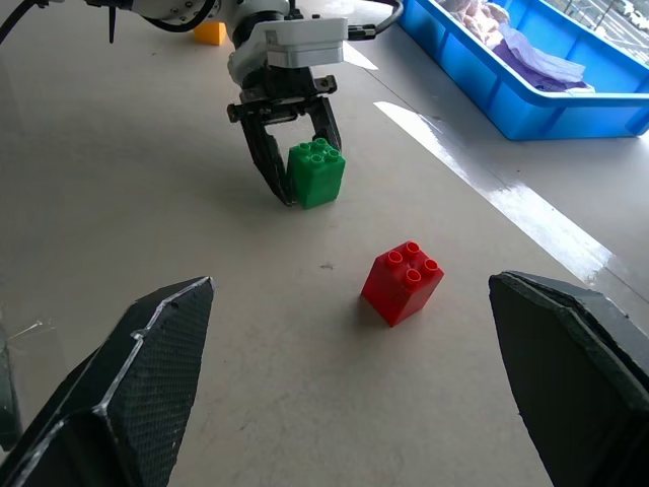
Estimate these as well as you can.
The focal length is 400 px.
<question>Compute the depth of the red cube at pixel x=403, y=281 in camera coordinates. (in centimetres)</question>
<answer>I'd estimate 21.7 cm.</answer>
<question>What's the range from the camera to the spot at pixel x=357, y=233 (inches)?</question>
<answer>Somewhere near 11.1 in.</answer>
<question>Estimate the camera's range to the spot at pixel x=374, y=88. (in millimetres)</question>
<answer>Close to 430 mm.</answer>
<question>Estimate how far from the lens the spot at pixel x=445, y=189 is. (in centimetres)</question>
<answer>Maybe 33.2 cm.</answer>
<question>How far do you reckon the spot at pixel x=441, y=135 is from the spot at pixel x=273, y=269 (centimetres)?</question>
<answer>Around 23.9 cm, point to point.</answer>
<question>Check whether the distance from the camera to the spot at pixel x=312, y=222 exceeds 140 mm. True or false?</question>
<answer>true</answer>
